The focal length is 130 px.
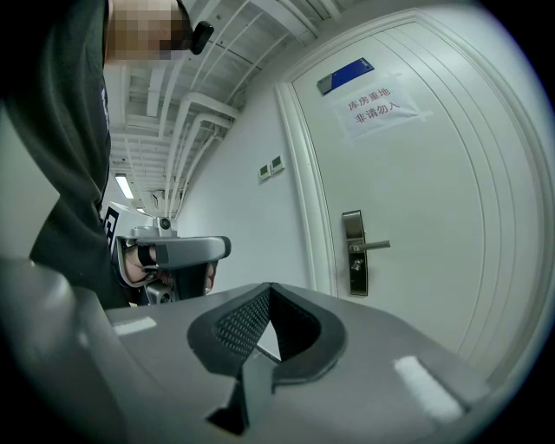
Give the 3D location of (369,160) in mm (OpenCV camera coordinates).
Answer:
(340, -218, 399)

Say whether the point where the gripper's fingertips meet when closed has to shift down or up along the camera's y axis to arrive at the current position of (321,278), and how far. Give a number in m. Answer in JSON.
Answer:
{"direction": "down", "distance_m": 0.205}

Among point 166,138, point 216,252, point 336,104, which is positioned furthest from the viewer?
point 166,138

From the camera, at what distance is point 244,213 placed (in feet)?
3.111

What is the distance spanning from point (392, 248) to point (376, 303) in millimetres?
224

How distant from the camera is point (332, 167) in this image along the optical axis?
505 millimetres

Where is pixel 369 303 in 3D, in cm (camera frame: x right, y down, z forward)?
(36.5, 33.0, 40.2)

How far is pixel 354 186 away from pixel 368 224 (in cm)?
15.2

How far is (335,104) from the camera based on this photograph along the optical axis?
45.0cm

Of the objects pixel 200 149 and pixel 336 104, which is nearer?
pixel 336 104

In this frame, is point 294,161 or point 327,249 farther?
point 294,161

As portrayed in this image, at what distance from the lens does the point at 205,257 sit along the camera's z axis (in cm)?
11.5

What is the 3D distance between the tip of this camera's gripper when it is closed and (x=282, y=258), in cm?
62.2

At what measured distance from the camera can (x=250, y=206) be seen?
90.3cm

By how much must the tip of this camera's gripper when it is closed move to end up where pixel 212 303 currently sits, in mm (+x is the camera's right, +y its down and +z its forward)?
(-33, -1, -37)

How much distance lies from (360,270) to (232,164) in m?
1.177

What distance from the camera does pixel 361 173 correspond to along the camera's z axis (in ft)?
1.402

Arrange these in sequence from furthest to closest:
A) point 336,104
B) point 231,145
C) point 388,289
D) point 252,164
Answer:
point 231,145
point 252,164
point 336,104
point 388,289

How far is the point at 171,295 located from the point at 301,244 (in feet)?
1.806

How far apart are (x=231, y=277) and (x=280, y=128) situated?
1256 mm

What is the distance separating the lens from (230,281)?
1173 mm

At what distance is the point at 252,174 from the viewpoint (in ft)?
2.861

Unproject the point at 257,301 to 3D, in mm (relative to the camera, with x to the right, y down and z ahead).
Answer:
(-14, 58, 85)

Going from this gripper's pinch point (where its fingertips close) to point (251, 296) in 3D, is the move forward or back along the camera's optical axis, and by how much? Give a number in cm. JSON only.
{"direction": "back", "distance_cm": 2.4}

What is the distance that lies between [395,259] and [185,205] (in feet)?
12.099

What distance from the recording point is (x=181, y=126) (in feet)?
2.989

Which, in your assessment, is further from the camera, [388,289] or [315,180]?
[315,180]
